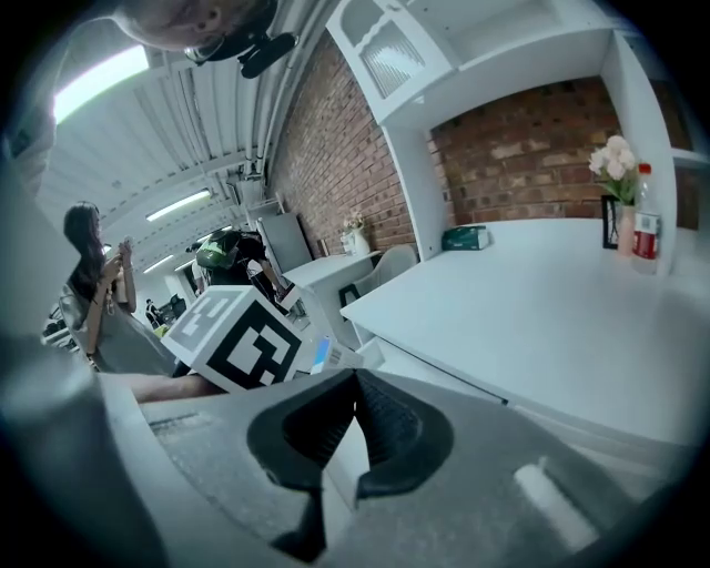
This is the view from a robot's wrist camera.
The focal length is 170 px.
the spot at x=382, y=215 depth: 1084 millimeters
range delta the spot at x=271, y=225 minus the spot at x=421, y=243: 1562 millimeters
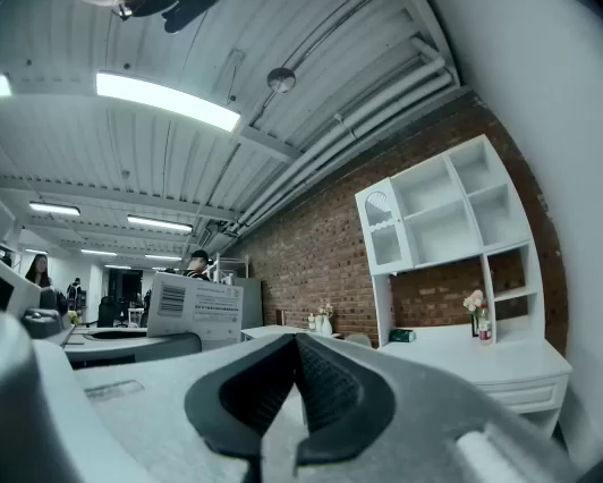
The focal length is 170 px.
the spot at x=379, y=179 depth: 1552 millimeters
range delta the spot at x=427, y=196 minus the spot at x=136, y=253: -2709 millimeters
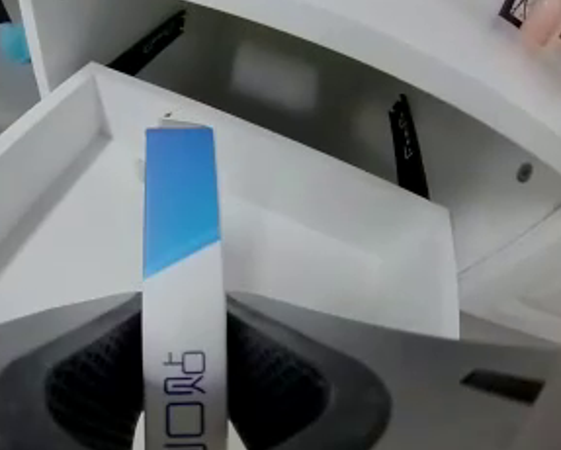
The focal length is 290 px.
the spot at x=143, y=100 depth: 218 millimeters
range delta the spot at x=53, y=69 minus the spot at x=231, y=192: -116 millimeters
